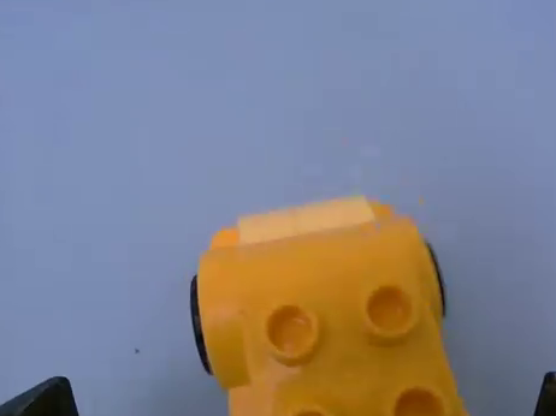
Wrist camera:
In this picture, how far from the camera is the spot at pixel [31, 186] (cm)? Digits only. Answer: 16.2
I'm trying to figure out if the spot at pixel [555, 392] or the spot at pixel [404, 28] is closer to the camera. Which? Answer: spot at pixel [555, 392]
Which object lies further away from the lens, the spot at pixel [365, 277] or the spot at pixel [514, 355]? Answer: spot at pixel [514, 355]
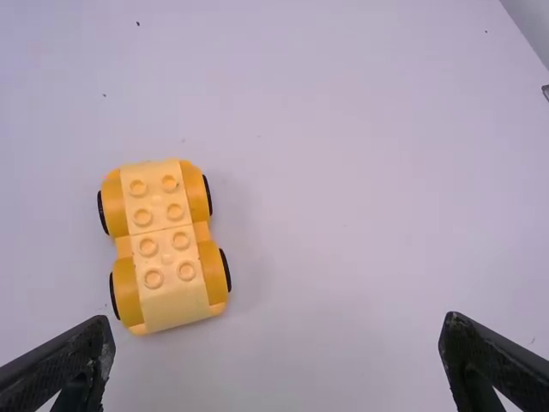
In this picture, how far from the camera is the spot at pixel [254, 124] (cm)? Digits only. Answer: 25.0
I'm trying to figure out if the spot at pixel [155, 296] or the spot at pixel [463, 26] is closer to the camera. Which? Answer: spot at pixel [155, 296]
Which object lies further away from the lens, the spot at pixel [457, 390] or the spot at pixel [241, 91]? Answer: spot at pixel [241, 91]
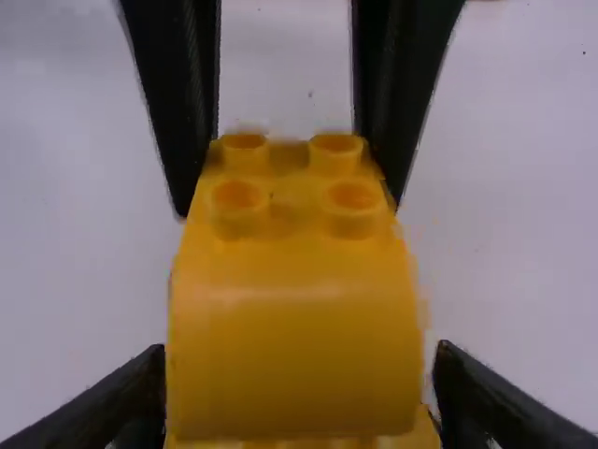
In this picture, how far from the camera is the spot at pixel [397, 93] (cm)? Digits only. Answer: 6.3
I'm trying to figure out if the spot at pixel [19, 385] or the spot at pixel [462, 123] is closer to the camera. Which? Answer: spot at pixel [19, 385]
Which object lies further away from the lens, the spot at pixel [322, 172] or the spot at pixel [7, 291]? Answer: spot at pixel [7, 291]
